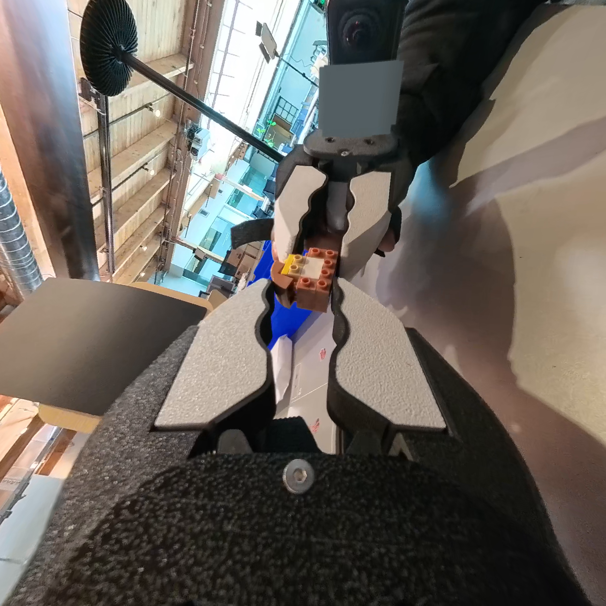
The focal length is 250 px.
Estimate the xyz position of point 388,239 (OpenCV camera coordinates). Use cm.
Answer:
(6.2, -4.6, 18.7)

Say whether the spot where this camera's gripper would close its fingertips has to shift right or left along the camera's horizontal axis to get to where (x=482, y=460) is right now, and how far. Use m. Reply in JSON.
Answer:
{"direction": "right", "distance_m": 0.040}

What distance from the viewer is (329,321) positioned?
380mm

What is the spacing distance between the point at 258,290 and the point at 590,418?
158 millimetres

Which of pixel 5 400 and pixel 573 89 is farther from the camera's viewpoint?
pixel 5 400

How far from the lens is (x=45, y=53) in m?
1.723

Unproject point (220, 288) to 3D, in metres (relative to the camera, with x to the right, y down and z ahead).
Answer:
(-1.042, -0.181, 3.197)

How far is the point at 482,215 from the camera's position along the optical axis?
213 mm

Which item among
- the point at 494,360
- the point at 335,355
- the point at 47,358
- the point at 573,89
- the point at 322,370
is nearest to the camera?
the point at 335,355

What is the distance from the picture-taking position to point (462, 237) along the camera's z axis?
0.221m

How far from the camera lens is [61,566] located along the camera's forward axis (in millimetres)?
41

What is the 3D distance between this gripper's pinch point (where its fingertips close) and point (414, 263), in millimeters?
170

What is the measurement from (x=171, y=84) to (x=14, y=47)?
4.531 feet

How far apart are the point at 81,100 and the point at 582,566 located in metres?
4.675

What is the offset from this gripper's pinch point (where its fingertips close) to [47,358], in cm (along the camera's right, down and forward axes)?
(-53.5, 12.6, 39.1)

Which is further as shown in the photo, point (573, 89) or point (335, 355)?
point (573, 89)

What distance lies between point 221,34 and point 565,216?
21.145ft

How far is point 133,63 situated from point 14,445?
5883 mm

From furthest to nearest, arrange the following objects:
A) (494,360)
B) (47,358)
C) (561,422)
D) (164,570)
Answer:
(47,358), (494,360), (561,422), (164,570)

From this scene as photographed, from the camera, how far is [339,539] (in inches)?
1.63

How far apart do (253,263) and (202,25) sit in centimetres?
434.3

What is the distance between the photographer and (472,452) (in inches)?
2.22

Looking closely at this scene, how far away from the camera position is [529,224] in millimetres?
173

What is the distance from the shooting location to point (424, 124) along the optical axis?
27.1 cm

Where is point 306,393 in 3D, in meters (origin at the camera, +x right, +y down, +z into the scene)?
(0.005, 0.123, 0.347)

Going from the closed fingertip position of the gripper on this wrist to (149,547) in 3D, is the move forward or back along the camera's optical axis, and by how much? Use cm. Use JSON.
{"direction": "back", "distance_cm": 10.2}

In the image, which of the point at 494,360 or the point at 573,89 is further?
the point at 573,89
